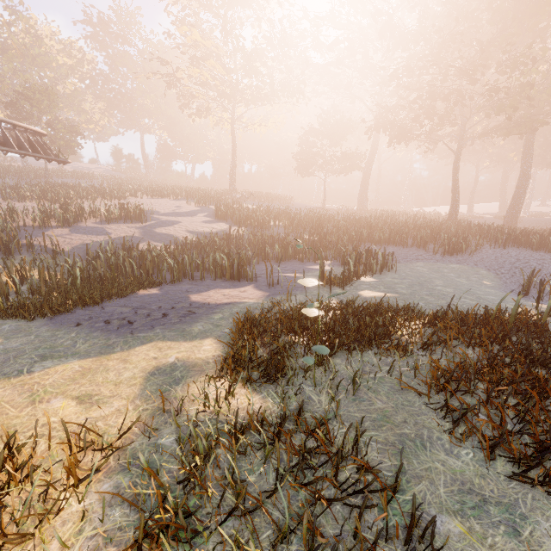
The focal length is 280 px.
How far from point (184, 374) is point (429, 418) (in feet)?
12.5

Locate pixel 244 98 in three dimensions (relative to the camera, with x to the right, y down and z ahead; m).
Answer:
(-3.43, -19.84, 30.89)

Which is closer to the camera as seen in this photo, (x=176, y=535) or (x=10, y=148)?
(x=176, y=535)

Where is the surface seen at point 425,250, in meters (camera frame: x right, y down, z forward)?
(10.21, -1.67, 18.72)

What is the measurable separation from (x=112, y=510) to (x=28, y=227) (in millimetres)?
20434

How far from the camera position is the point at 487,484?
2.80m

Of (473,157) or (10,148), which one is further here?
(473,157)

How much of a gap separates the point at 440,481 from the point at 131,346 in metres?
5.56

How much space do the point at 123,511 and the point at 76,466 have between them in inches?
27.5

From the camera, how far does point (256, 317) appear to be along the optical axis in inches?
265

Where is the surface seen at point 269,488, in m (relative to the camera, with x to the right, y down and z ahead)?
(-0.06, 2.22, 2.87)

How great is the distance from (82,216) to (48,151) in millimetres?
4756

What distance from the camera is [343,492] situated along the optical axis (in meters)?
2.76

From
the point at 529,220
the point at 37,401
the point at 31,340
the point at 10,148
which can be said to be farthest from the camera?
the point at 529,220

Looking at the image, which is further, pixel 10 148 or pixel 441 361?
pixel 10 148

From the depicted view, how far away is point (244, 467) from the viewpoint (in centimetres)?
310

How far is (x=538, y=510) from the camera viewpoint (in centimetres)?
254

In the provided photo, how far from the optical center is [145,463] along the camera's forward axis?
9.42 feet

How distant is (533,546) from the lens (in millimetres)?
2277

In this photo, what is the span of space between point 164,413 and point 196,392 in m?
0.58

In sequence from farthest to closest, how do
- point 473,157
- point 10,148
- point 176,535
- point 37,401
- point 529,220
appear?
1. point 473,157
2. point 529,220
3. point 10,148
4. point 37,401
5. point 176,535

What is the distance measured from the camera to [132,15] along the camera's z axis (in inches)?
2272

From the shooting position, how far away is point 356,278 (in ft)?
38.0
